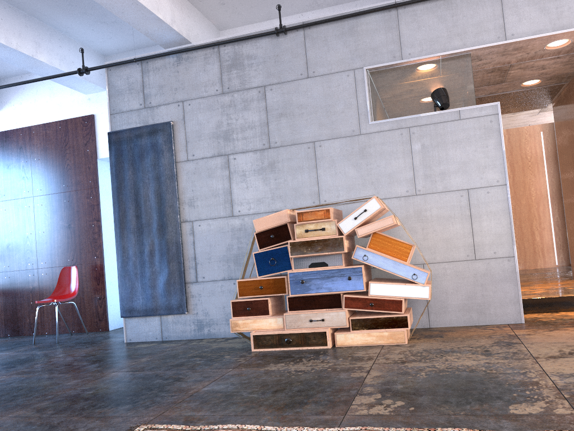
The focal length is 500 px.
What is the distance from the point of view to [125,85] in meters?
5.93

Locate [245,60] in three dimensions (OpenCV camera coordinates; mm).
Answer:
(-704, -1851, 5540)

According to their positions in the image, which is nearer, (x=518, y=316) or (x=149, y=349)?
(x=518, y=316)

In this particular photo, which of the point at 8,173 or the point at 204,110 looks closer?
the point at 204,110

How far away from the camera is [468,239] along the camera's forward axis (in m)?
4.88

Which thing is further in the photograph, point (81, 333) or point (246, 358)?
point (81, 333)

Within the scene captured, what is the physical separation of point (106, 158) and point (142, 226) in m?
2.06

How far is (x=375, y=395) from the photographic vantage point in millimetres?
2879

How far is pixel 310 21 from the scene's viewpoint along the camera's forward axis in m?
5.35

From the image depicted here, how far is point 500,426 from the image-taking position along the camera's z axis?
2.24 meters

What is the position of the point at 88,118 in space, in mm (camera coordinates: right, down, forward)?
(-3210, -1573, 7262)

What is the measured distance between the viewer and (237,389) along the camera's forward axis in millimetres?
3282

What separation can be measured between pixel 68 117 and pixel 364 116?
4.74m

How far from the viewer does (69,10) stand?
19.3 feet

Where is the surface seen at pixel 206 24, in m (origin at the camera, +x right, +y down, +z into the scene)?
(-1.31, -2.58, 6.37)

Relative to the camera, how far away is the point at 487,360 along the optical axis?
346cm

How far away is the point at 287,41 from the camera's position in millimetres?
5417

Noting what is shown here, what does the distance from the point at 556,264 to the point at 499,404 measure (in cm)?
754

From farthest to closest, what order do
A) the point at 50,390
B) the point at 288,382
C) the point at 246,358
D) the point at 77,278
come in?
1. the point at 77,278
2. the point at 246,358
3. the point at 50,390
4. the point at 288,382

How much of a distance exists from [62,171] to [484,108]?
233 inches

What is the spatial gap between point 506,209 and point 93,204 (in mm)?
5572

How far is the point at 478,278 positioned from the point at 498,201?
769mm

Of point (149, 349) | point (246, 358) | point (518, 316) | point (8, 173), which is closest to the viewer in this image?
point (246, 358)
